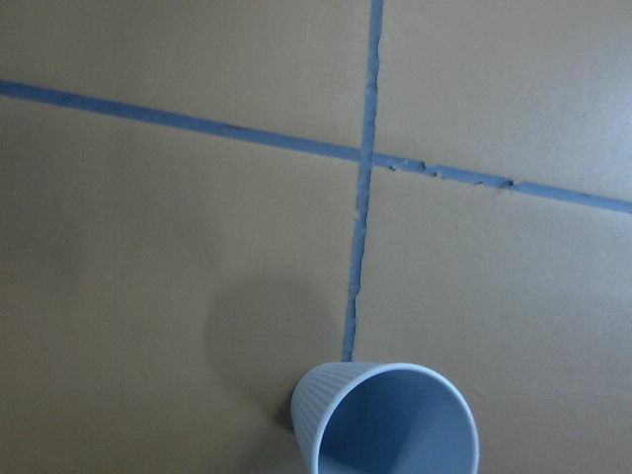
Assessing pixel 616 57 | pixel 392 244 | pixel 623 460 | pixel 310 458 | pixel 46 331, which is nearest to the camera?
pixel 310 458

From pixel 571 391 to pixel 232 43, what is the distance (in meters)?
0.372

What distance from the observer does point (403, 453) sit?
0.264 m

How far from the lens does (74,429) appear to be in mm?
270

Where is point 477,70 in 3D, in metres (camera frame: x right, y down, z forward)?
(0.132, -0.139, 0.377)

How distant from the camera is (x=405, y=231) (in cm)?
34.3

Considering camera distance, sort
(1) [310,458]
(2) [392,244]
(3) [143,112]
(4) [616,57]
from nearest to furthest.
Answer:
(1) [310,458], (3) [143,112], (2) [392,244], (4) [616,57]

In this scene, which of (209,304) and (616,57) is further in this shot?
(616,57)

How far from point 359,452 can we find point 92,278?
0.664ft

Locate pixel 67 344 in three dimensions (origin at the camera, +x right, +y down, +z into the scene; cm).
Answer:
(-14.9, 6.3, 27.4)

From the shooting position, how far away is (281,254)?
31.6 centimetres

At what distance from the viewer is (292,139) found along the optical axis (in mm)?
327

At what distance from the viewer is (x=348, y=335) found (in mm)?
322

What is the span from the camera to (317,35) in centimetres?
34.2

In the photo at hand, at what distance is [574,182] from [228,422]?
33.6cm

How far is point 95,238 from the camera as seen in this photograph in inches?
11.23

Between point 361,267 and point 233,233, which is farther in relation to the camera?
point 361,267

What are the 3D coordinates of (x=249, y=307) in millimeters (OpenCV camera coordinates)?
(-45, 45, 306)

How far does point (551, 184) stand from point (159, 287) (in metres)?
0.320

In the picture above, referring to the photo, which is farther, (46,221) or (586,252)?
(586,252)

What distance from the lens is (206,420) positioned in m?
0.290

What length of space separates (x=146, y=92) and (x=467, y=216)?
0.250m

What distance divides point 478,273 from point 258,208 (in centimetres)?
17.7
